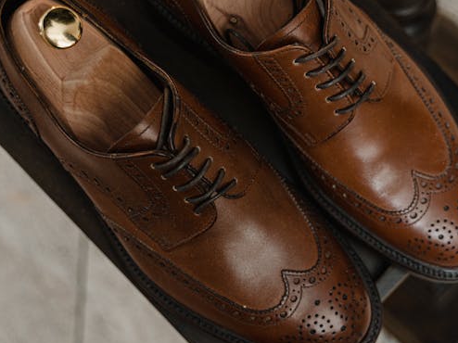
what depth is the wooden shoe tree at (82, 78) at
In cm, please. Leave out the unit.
55.3

